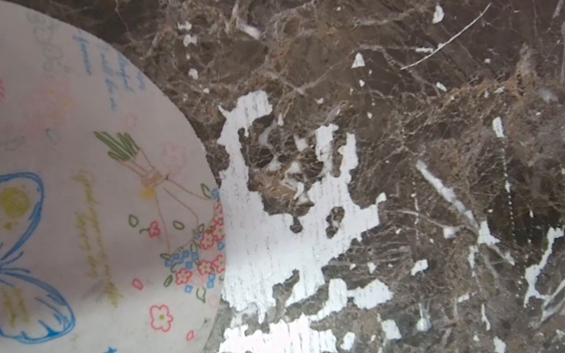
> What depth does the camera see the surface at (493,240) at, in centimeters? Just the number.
21.7
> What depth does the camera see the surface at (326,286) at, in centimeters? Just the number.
17.2
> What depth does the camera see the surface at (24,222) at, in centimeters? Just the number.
11.7
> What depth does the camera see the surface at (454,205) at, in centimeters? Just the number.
20.4
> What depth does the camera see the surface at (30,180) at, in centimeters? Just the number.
11.8
